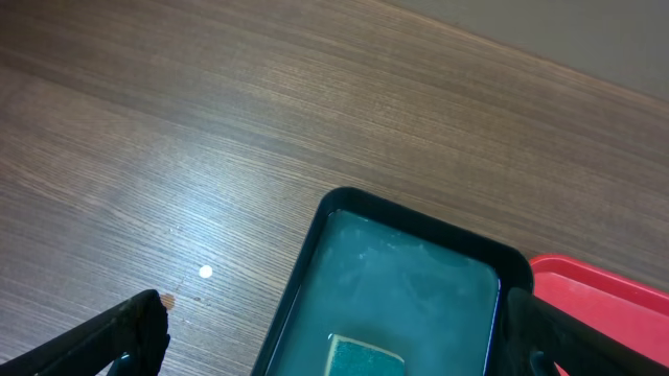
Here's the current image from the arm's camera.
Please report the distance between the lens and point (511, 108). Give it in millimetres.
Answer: 386 mm
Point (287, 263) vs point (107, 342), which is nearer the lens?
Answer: point (107, 342)
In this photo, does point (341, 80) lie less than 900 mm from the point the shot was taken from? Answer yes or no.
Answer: yes
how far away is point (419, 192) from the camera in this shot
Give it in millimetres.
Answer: 339 mm
